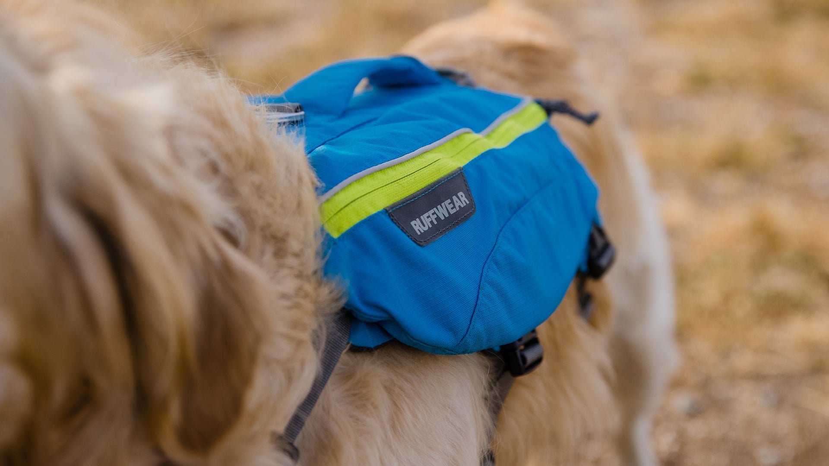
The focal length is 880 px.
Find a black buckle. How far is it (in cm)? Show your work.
Pixel: (599, 253)
Opposite edges: (599, 278), (600, 226)
Span in pixels = √((600 - 599)² + (278 - 226)²) = 52 px
Actual span ≈ 5.0 cm
Distance = focal length × actual span / span in pixels = 880 × 5.0 / 52 = 84.6 cm
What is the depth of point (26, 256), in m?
0.470
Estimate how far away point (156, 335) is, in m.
0.495
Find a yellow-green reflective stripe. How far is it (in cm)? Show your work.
Pixel: (420, 171)
Opposite edges: (321, 219), (543, 111)
Span in pixels = √((543 - 321)² + (219 - 111)²) = 247 px
Actual span ≈ 18.8 cm
Distance = focal length × actual span / span in pixels = 880 × 18.8 / 247 = 67.0 cm
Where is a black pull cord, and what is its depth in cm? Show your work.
Pixel: (565, 109)
Opposite edges: (536, 99), (597, 118)
Span in pixels = √((597 - 536)² + (118 - 99)²) = 64 px
Actual span ≈ 6.3 cm
Distance = focal length × actual span / span in pixels = 880 × 6.3 / 64 = 86.6 cm
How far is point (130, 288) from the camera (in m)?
0.489
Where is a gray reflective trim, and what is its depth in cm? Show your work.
Pixel: (422, 150)
Opposite edges: (317, 200), (531, 102)
Span in pixels = √((531 - 317)² + (200 - 102)²) = 235 px
Actual span ≈ 17.4 cm
Distance = focal length × actual span / span in pixels = 880 × 17.4 / 235 = 65.2 cm
